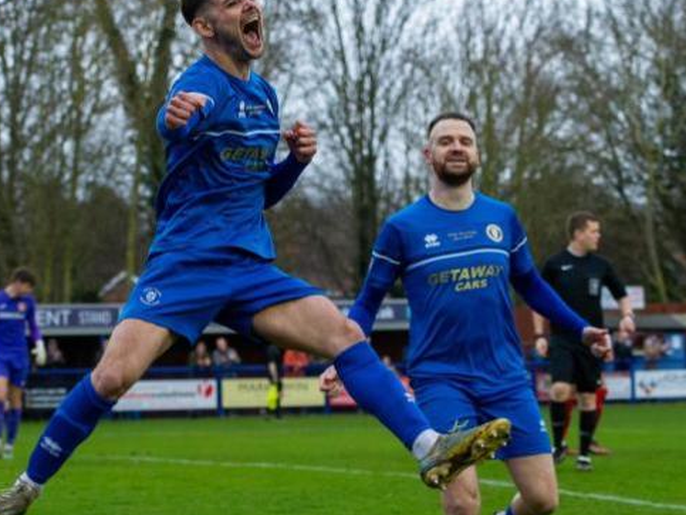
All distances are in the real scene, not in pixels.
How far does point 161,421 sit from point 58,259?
11715 millimetres

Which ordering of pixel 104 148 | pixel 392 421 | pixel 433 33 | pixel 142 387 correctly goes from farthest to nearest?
pixel 433 33 → pixel 104 148 → pixel 142 387 → pixel 392 421

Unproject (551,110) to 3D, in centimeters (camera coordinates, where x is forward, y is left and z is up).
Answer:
(5062, -665, 470)

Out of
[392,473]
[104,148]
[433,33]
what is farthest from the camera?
[433,33]

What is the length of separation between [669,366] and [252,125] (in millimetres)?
37272

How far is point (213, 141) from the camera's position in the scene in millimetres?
6267

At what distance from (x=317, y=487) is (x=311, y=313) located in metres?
7.77

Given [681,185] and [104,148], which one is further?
[681,185]

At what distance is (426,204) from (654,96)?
1894 inches

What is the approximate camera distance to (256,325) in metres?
6.36

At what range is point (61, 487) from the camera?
1397 centimetres

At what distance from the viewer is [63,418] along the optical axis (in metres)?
6.44

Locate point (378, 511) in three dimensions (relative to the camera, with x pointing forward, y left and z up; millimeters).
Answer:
(11638, -261, -1877)

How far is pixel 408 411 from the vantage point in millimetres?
6192

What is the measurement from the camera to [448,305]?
7.07 m

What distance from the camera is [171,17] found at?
39.9m

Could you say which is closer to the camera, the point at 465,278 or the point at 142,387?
the point at 465,278

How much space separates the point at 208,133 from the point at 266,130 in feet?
1.10

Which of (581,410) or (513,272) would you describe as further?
(581,410)

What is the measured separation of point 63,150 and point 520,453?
118 feet

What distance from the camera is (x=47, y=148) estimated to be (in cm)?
4157

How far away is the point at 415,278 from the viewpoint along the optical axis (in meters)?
7.17

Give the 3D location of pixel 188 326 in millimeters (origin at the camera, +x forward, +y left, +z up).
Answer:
(6277, 623, -278)
